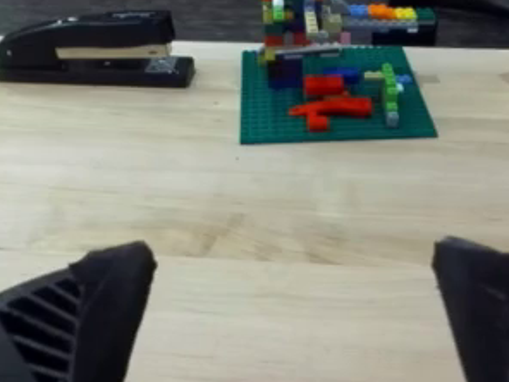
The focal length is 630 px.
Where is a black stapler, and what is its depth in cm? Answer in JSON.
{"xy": [93, 49], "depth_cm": 57.1}
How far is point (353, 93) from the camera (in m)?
0.548
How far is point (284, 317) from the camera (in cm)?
36.9
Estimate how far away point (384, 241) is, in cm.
41.7
